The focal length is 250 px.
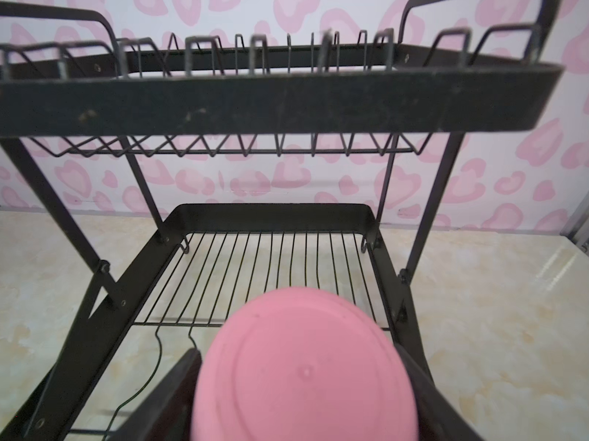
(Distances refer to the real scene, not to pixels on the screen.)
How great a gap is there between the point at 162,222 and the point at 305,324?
0.296m

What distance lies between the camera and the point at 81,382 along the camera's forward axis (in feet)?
0.667

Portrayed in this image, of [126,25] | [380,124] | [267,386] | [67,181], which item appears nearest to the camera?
[267,386]

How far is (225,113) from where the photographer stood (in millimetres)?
87

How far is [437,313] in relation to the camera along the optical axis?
0.294m

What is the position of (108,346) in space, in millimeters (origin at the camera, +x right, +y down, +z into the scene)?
(-179, 114, 233)

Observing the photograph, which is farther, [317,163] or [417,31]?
[317,163]

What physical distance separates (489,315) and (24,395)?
1.637 ft

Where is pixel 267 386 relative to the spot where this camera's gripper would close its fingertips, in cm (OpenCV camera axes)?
(-0.4, -1.0, -2.9)

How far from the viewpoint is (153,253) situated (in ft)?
0.997

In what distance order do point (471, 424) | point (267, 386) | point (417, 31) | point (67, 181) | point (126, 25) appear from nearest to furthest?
point (267, 386) < point (471, 424) < point (417, 31) < point (126, 25) < point (67, 181)

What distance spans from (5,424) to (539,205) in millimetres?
714

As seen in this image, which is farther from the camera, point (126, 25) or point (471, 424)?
point (126, 25)

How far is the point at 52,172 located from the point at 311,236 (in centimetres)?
53.1

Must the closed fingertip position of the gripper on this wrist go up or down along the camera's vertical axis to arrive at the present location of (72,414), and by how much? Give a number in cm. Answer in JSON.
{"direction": "down", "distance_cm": 9.6}

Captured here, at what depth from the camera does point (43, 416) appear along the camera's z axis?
6.78 inches

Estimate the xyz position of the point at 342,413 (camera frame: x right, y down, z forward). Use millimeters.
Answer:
(12, 45, 61)

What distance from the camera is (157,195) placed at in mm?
484

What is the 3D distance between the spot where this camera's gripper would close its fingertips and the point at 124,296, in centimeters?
23.9

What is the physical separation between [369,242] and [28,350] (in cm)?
42.1

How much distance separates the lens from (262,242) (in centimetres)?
38.6

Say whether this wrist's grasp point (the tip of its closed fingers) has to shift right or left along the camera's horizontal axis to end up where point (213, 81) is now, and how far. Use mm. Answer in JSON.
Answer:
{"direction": "left", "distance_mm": 25}

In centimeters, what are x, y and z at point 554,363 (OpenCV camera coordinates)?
(25.8, 13.3, 24.8)

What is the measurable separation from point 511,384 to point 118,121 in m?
0.353

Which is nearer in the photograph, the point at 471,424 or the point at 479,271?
the point at 471,424

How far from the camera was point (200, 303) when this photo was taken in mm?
298

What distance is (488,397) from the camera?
227 mm
